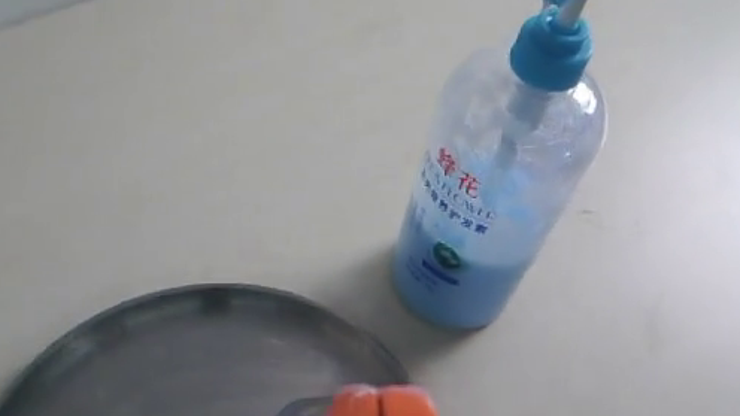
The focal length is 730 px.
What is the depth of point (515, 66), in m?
0.347
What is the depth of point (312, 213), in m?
0.522
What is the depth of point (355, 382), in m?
0.453
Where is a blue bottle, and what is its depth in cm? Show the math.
Pixel: (518, 133)
Endpoints: (449, 78), (590, 162)
Span in pixels = √((590 - 449)² + (162 - 78)²) = 164 px
Actual span ≈ 8.2 cm
Distance = focal length · actual span / span in pixels = 730 · 8.2 / 164 = 36.5 cm
